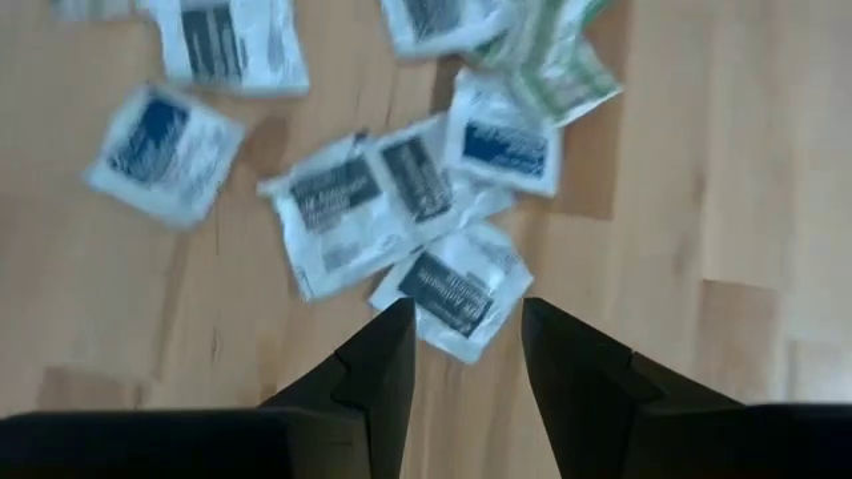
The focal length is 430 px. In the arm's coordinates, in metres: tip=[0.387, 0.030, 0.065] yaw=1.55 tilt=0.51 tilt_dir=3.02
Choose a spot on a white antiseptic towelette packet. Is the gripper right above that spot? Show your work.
White antiseptic towelette packet: pixel (161, 168)
Going straight down, the gripper lands at: (450, 309)
Gap right in the image: about -0.119 m
Gap up in the image: about 0.056 m
Image right, in the arm's axes = (cos(yaw), sin(yaw)) = (cos(1.55), sin(1.55)) = (0.021, 1.000)
Image up, in the arm's axes = (-sin(yaw), cos(yaw)) = (-1.000, 0.021)
Move = gap right * image right + gap up * image up = -0.119 * (0.021, 1.000) + 0.056 * (-1.000, 0.021) = (-0.058, -0.118) m
Target = tip + move = (0.387, 0.030) + (-0.058, -0.118) = (0.329, -0.088) m
Length of the move = sqrt((-0.058)^2 + (-0.118)^2) = 0.131 m
Lined up (within 0.02 m)? 0.131 >= 0.02, so no
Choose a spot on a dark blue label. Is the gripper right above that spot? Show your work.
Dark blue label: pixel (503, 147)
Going straight down, the gripper lands at: (450, 309)
Gap right in the image: about 0.023 m
Gap up in the image: about 0.068 m
Image right, in the arm's axes = (cos(yaw), sin(yaw)) = (cos(1.55), sin(1.55)) = (0.021, 1.000)
Image up, in the arm's axes = (-sin(yaw), cos(yaw)) = (-1.000, 0.021)
Move = gap right * image right + gap up * image up = 0.023 * (0.021, 1.000) + 0.068 * (-1.000, 0.021) = (-0.068, 0.024) m
Target = tip + move = (0.387, 0.030) + (-0.068, 0.024) = (0.319, 0.054) m
Length of the move = sqrt((-0.068)^2 + 0.024^2) = 0.072 m
Lined up (within 0.02 m)? 0.072 >= 0.02, so no
